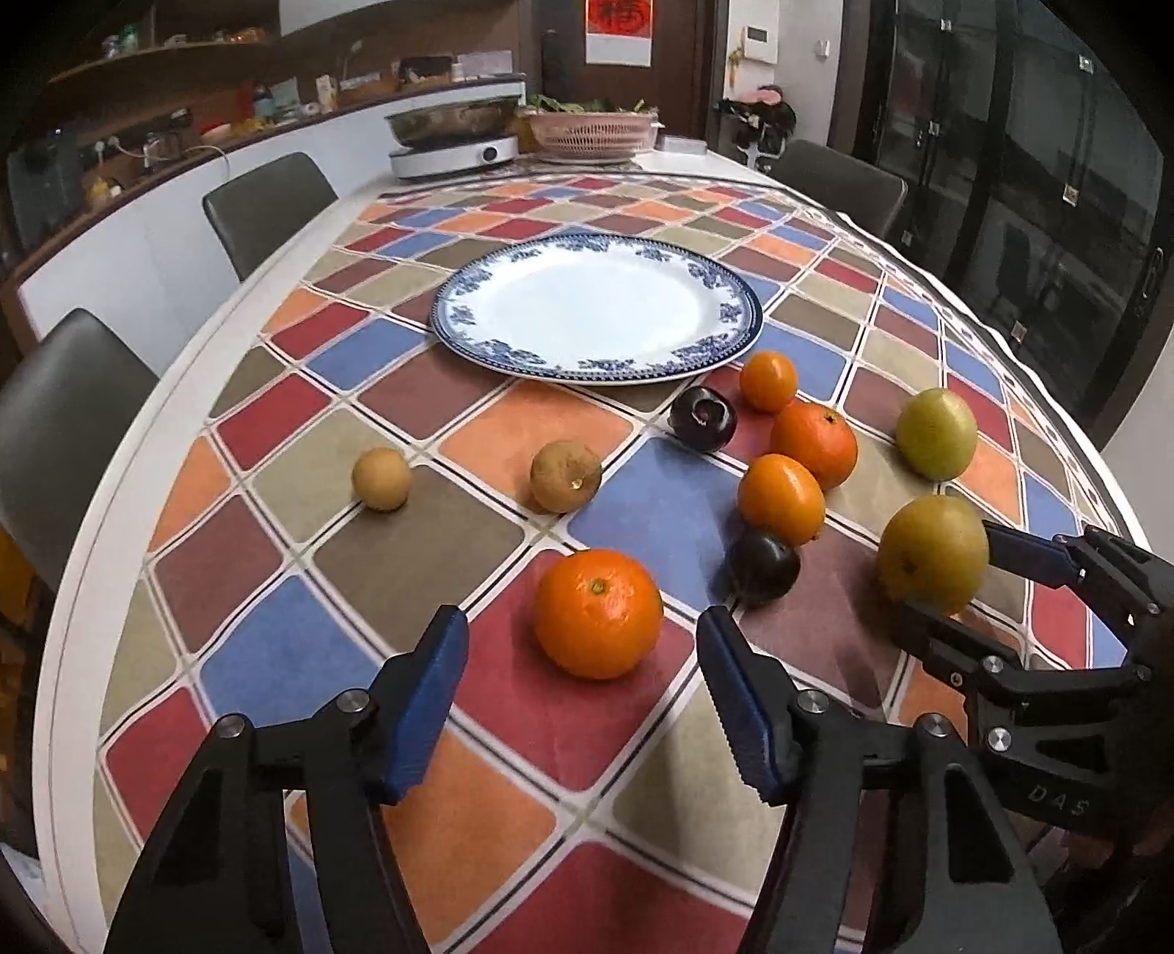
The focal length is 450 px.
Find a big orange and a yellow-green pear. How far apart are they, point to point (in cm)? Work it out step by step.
Big orange: pixel (599, 613), depth ≈ 12.1 cm
Yellow-green pear: pixel (931, 553), depth ≈ 12.3 cm
Gap across the image ≈ 11.9 cm
Depth gap = 12.3 - 12.1 = 0.2 cm
Straight-line distance = sqrt(gap across the image^2 + depth gap^2) = sqrt(11.9^2 + 0.2^2) = 11.9 cm
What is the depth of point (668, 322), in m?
0.268
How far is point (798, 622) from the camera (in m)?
0.149
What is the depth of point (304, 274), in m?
0.370
